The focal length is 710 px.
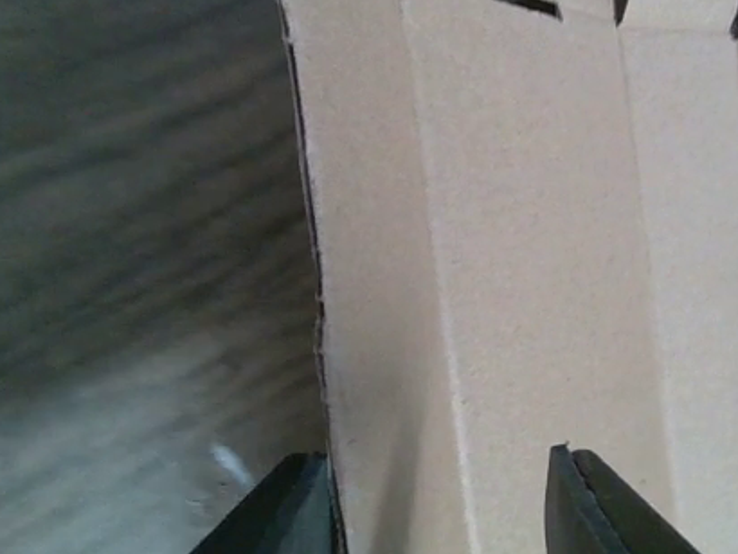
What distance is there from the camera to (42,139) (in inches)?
5.72

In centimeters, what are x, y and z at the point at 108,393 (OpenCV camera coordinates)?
(-5.2, 2.3, 15.0)

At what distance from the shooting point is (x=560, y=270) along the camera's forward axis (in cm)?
17.9

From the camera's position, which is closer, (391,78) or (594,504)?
(594,504)

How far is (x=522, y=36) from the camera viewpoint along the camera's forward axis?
0.585 feet

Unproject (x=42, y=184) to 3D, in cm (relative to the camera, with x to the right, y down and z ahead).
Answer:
(-6.5, -1.9, 14.5)

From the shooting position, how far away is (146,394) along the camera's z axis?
6.01 inches

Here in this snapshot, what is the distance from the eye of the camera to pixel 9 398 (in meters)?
0.144

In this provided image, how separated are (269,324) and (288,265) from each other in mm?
14

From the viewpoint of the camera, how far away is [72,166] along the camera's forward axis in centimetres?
14.7

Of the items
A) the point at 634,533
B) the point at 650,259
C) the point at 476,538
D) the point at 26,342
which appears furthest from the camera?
the point at 650,259

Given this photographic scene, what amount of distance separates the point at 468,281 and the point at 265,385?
0.052 m

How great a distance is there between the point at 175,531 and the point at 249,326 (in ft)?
0.147

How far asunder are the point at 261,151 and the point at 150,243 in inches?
1.23

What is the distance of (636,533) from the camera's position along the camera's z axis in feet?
0.219

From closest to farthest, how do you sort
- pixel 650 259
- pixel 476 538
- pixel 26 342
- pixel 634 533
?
pixel 634 533 → pixel 26 342 → pixel 476 538 → pixel 650 259

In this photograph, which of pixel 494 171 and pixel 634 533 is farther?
pixel 494 171

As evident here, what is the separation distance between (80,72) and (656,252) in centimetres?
15.2

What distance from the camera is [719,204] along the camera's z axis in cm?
20.4

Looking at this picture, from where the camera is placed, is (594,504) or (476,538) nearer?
(594,504)

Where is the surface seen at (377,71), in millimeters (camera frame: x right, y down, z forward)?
(2, -46, 155)

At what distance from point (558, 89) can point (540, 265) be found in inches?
1.89

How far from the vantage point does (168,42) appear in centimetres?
15.3
